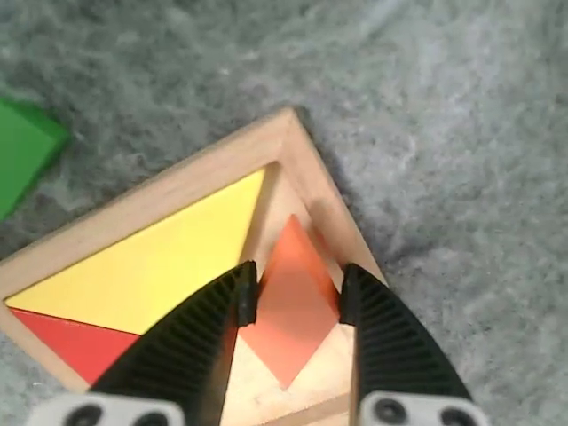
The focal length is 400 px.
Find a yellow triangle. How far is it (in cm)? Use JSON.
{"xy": [129, 284], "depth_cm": 12.9}
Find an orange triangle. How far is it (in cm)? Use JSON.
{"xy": [296, 312], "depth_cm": 12.0}
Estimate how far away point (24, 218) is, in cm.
12.4
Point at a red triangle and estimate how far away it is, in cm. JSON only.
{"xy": [90, 348], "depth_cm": 14.1}
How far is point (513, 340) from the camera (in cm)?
14.2
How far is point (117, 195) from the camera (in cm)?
11.9
